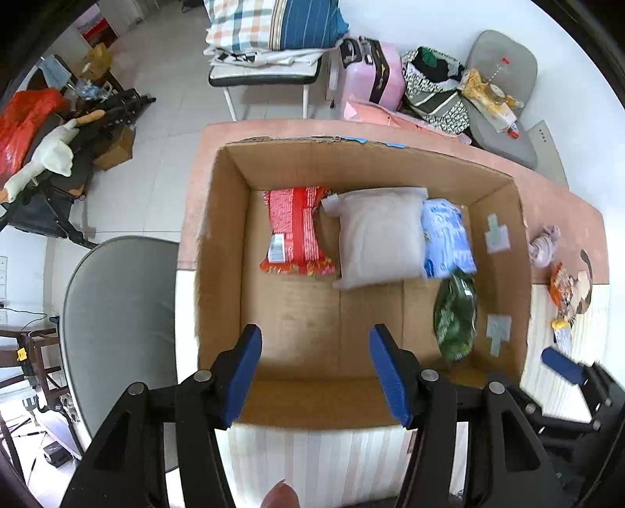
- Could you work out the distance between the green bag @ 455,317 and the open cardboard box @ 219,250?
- Around 26.6 centimetres.
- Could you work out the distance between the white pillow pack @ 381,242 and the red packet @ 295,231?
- Around 9.1 centimetres.
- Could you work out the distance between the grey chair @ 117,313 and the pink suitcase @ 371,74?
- Around 93.7 centimetres.
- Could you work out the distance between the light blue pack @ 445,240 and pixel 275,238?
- Around 19.7 centimetres.
